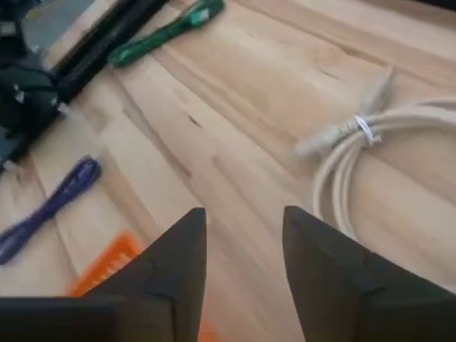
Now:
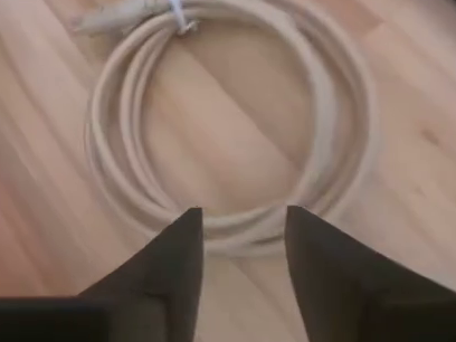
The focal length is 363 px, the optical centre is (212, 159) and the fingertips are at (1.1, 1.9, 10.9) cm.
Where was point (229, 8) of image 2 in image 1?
[410, 119]
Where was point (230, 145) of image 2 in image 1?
[439, 229]
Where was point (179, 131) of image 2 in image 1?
[386, 224]
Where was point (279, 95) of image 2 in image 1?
out of view
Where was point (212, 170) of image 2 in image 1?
[428, 253]
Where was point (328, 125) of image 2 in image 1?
out of view
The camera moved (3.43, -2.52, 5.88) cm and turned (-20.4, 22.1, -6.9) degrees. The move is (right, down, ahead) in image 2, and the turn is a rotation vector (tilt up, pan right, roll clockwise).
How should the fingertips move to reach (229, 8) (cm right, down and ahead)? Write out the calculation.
Match in image 1: (410, 119)
Lens distortion: small
With the camera's turn undone = (410, 119) rotated by (20.4, -22.1, 6.9) degrees = (273, 6)
Shift in x = 273 − 229 = 44 px
Pixels from centre = 273 − 212 = 61 px
Depth = (focal length × move right − pixels from centre × move ahead) / shift = (363 × 3.43 − 61 × 5.88) / 44 = (1245.09 − 358.68) / 44 = 886.41 / 44 = 20.1 cm
Right of the camera = (x − centre x) × depth / focal length = (229 − 212) × 20.1 / 363 = 0.9 cm
Down from the camera = (y − centre y) × depth / focal length = (8 − 159) × 20.1 / 363 = -8.4 cm
Offset = (right, down, depth) − fingertips = (0.9, -8.4, 20.1) − (1.1, 1.9, 10.9) = (-0.2, -10.3, 9.2) cm
Would closing now pinch that exact spot? no
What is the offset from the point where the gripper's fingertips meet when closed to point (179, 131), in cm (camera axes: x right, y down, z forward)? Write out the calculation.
Match in image 1: (386, 224)
Lens distortion: small
With the camera's turn undone = (386, 224) rotated by (20.4, -22.1, 6.9) degrees = (232, 103)
Shift in x = 232 − 179 = 53 px
Pixels from centre = 232 − 212 = 20 px
Depth = (focal length × move right − pixels from centre × move ahead) / shift = (363 × 3.43 − 20 × 5.88) / 53 = (1245.09 − 117.6) / 53 = 1127.49 / 53 = 21.3 cm
Right of the camera = (x − centre x) × depth / focal length = (179 − 212) × 21.3 / 363 = -1.9 cm
Down from the camera = (y − centre y) × depth / focal length = (131 − 159) × 21.3 / 363 = -1.6 cm
Offset = (right, down, depth) − fingertips = (-1.9, -1.6, 21.3) − (1.1, 1.9, 10.9) = (-3.0, -3.5, 10.4) cm
Would closing now pinch that exact spot? no
